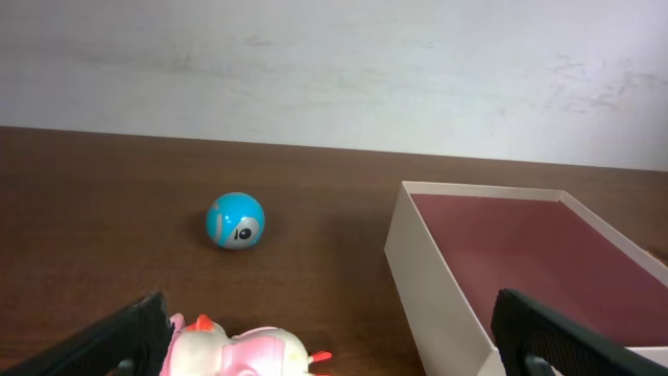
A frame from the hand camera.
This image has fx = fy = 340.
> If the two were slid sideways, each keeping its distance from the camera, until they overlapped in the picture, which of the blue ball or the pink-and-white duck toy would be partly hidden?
the blue ball
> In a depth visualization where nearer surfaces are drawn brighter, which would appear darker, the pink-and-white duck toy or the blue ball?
the blue ball
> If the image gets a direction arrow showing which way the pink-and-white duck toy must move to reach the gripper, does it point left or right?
right
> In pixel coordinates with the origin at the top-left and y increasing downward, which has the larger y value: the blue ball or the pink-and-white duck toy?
the pink-and-white duck toy
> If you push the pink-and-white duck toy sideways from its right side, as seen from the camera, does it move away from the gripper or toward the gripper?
away from the gripper
